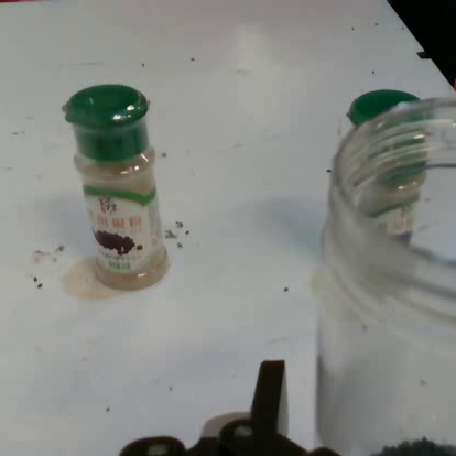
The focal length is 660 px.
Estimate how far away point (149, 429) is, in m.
0.293
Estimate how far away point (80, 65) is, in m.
0.580
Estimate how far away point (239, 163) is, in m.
0.462
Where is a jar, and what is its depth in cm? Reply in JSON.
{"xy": [115, 156], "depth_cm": 31.3}
